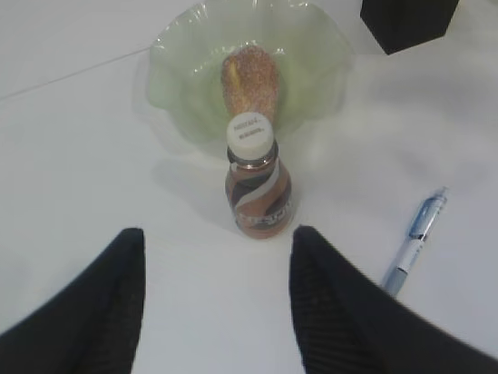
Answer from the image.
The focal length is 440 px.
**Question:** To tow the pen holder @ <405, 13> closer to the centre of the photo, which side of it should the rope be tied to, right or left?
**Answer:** left

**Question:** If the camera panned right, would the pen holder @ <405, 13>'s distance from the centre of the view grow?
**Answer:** no

